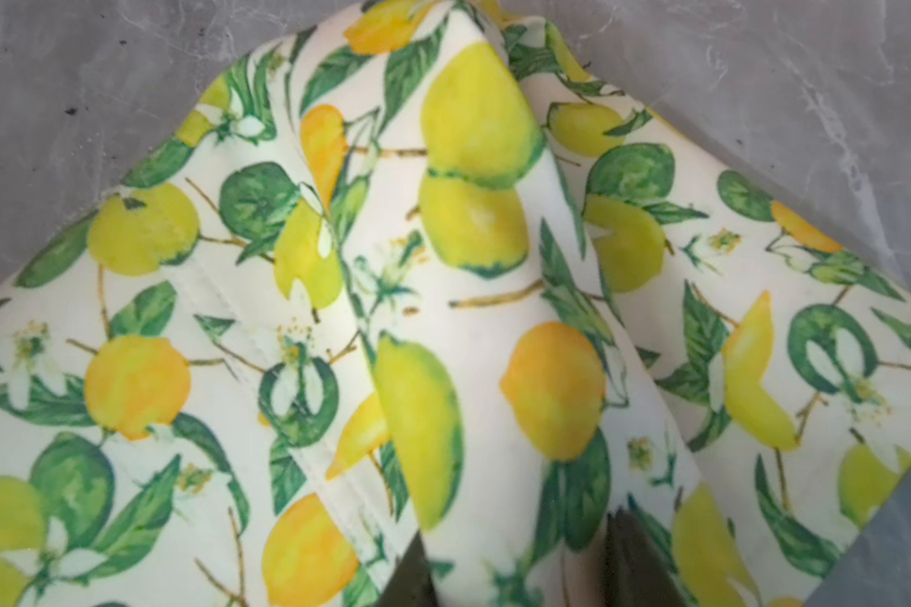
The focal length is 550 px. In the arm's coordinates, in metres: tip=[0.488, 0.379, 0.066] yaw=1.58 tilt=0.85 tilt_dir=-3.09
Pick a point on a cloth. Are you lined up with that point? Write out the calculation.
Cloth: at (429, 301)
Where the gripper would land, going straight down: (532, 543)
Offset right in the picture ≈ -0.017 m
Offset up in the picture ≈ 0.034 m
Picture right, in the arm's axes = (cos(yaw), sin(yaw)) = (cos(1.58), sin(1.58)) = (-0.009, 1.000)
Picture up, in the arm's axes = (-sin(yaw), cos(yaw)) = (-1.000, -0.009)
Move = offset right × picture right + offset up × picture up = -0.017 × (-0.009, 1.000) + 0.034 × (-1.000, -0.009) = (-0.034, -0.017) m
Goal = tip + move = (0.488, 0.379) + (-0.034, -0.017) = (0.454, 0.362) m
Distance to move = √((-0.034)² + (-0.017)²) = 0.038 m
Lined up (within 0.02 m)? 0.038 ≥ 0.02, so no
